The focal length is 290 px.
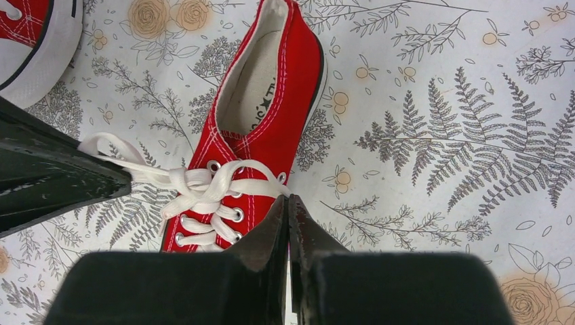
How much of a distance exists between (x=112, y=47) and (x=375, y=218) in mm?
266

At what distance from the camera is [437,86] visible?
0.208 metres

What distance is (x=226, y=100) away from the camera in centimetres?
17.2

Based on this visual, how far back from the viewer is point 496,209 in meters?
0.205

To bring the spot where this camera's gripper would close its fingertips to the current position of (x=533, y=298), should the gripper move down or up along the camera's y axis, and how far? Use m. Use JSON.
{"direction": "down", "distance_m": 0.075}

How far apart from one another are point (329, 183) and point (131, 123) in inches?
7.04

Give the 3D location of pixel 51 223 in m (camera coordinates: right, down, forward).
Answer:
(-0.227, 0.055, 0.276)

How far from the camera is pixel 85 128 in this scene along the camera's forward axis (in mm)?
264

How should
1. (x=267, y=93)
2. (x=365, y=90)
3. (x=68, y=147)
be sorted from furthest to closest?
(x=365, y=90) > (x=267, y=93) > (x=68, y=147)

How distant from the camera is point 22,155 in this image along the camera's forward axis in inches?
5.44

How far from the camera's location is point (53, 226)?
0.276 meters

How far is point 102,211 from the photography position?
265mm

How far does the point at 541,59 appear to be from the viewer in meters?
0.196

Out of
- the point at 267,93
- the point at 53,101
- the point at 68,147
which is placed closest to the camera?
the point at 68,147

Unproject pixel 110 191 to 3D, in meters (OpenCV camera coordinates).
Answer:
(-0.106, 0.015, 0.173)

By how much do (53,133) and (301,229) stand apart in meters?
0.145

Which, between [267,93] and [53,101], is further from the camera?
[53,101]

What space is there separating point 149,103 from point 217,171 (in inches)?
5.12

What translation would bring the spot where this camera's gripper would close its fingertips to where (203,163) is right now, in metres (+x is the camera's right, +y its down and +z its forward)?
(-0.052, -0.020, 0.027)

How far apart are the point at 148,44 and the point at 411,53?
213mm

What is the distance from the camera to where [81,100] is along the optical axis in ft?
0.866

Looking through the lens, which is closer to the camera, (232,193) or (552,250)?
(232,193)

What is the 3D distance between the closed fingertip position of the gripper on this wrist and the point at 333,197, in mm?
84

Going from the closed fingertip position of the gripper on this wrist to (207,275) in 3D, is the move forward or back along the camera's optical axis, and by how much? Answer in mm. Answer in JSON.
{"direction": "back", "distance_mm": 117}

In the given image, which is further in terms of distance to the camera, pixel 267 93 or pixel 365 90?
pixel 365 90

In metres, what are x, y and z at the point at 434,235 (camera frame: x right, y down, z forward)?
(0.106, 0.051, 0.213)

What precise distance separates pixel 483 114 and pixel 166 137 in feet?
0.807
